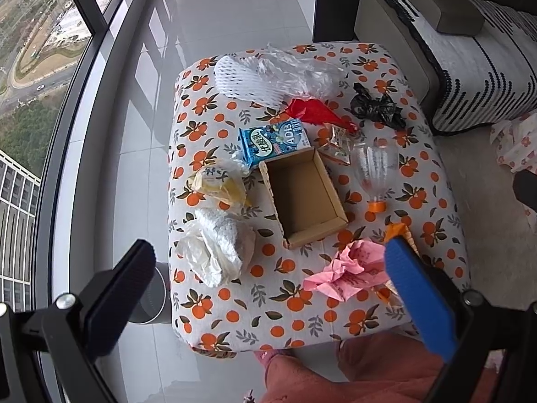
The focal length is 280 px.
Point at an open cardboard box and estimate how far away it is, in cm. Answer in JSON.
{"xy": [305, 202], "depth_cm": 46.3}
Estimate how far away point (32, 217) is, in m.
0.90
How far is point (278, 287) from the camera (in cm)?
40.5
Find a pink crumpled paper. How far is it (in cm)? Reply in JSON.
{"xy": [349, 268], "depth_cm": 34.6}
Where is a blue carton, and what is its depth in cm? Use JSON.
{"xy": [273, 140], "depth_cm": 47.9}
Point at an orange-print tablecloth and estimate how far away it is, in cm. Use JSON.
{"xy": [223, 296], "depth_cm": 40.6}
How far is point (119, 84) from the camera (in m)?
1.51
